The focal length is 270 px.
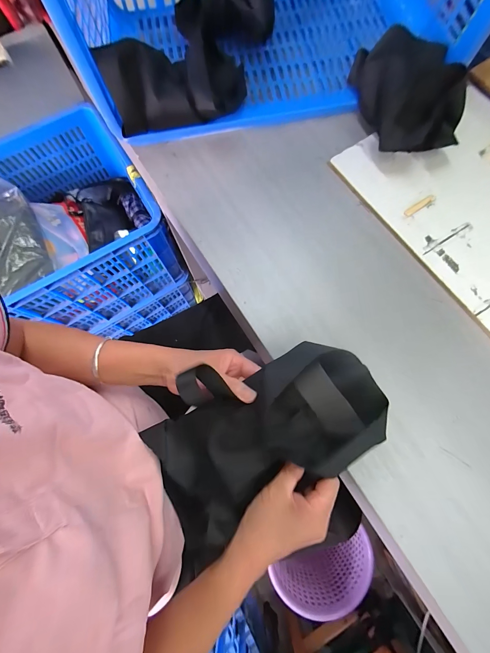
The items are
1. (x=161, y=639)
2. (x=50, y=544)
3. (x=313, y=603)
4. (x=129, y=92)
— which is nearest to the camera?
(x=50, y=544)

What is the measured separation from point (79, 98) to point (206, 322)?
2.059 ft

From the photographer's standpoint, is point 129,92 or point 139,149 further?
point 139,149

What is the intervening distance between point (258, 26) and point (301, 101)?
0.167 meters

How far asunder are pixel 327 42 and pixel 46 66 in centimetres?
58.9

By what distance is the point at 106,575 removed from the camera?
0.214 m

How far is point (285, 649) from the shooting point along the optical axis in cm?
80.1

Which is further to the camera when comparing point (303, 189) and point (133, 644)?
point (303, 189)

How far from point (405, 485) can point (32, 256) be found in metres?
0.919

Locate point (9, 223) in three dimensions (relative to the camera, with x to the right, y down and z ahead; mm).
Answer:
(-588, -258, 682)

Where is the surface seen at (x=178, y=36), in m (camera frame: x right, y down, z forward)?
(-0.124, -0.543, 0.511)

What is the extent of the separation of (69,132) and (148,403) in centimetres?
74.1

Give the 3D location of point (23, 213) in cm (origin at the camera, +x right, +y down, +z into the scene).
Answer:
(-57.9, -29.6, 71.4)

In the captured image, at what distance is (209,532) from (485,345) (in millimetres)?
434

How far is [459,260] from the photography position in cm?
41.6

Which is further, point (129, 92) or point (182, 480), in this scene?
point (129, 92)

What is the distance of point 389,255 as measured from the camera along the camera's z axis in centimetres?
42.0

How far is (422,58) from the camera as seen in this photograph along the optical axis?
0.425m

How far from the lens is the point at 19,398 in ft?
0.715

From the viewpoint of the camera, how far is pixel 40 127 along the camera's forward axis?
66.9cm

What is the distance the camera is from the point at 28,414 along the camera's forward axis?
0.215m

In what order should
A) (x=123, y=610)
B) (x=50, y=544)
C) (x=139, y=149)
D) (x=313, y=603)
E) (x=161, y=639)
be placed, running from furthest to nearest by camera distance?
1. (x=313, y=603)
2. (x=139, y=149)
3. (x=161, y=639)
4. (x=123, y=610)
5. (x=50, y=544)

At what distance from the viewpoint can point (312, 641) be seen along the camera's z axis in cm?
69.2
